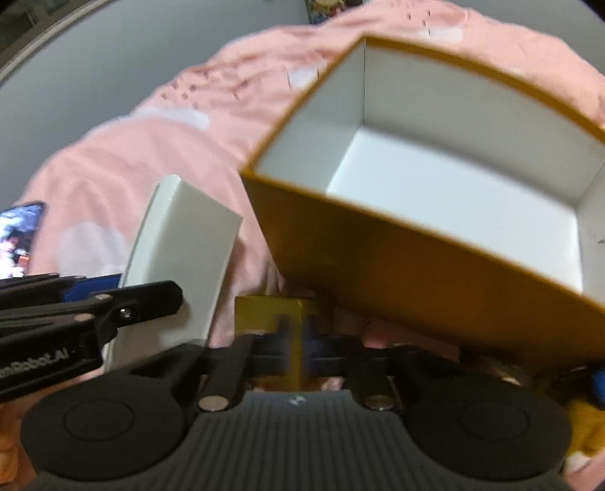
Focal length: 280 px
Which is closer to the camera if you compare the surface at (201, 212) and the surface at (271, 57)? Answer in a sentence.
The surface at (201, 212) and the surface at (271, 57) differ in depth, and the closer of them is the surface at (201, 212).

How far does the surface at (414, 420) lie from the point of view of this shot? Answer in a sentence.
Judging by eye, the surface at (414, 420) is 4.9 cm from the camera.

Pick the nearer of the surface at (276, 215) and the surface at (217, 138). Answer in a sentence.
From the camera's viewpoint, the closer of the surface at (276, 215) and the surface at (217, 138) is the surface at (276, 215).

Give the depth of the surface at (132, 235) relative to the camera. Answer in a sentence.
In this image, the depth of the surface at (132, 235) is roughly 18.2 cm.

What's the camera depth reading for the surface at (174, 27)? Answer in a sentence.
The depth of the surface at (174, 27) is 88.5 cm.

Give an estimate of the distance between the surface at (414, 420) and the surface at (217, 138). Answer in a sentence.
A string stretched from the surface at (414, 420) to the surface at (217, 138) would measure 30.2 cm.

